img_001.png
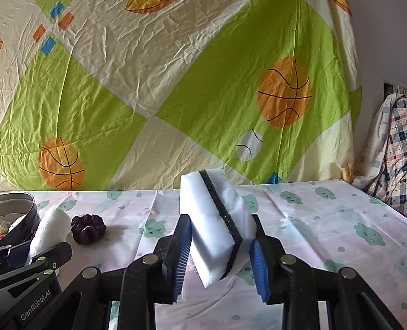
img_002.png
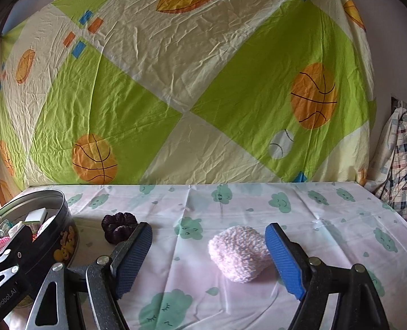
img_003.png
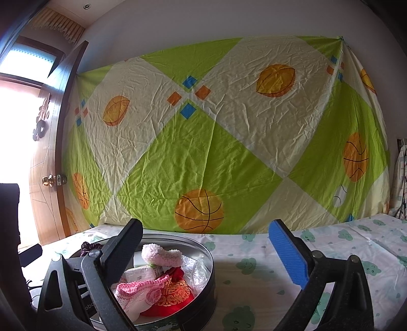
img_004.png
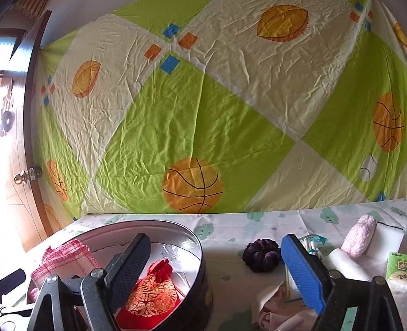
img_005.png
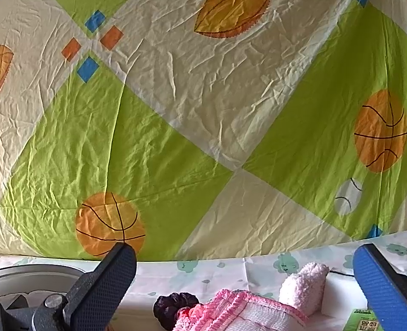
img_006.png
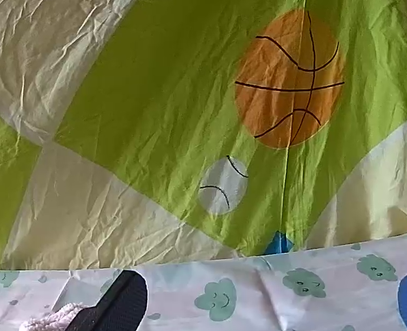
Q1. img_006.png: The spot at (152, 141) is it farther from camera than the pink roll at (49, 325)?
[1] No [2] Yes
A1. 2

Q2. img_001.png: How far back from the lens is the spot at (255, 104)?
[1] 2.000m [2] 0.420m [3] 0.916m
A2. 2

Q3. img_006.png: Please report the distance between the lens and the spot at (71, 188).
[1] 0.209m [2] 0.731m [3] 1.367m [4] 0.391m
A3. 4

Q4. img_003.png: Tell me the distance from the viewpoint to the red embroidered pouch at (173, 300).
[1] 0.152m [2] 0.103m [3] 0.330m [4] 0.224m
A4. 1

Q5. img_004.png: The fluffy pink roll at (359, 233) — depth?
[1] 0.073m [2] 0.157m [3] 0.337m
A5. 2

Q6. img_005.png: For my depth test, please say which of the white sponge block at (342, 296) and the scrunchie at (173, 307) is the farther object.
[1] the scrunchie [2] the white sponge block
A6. 1

